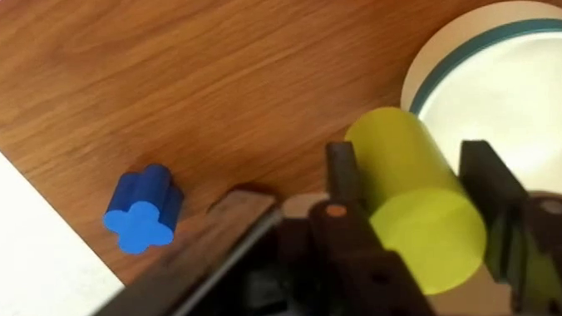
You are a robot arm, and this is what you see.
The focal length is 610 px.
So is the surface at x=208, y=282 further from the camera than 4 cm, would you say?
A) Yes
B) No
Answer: A
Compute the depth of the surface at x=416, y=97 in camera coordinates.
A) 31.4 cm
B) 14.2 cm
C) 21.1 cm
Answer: A
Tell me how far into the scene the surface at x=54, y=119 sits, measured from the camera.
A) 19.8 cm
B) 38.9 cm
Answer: B
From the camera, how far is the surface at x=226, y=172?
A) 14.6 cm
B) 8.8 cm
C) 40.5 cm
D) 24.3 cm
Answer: C
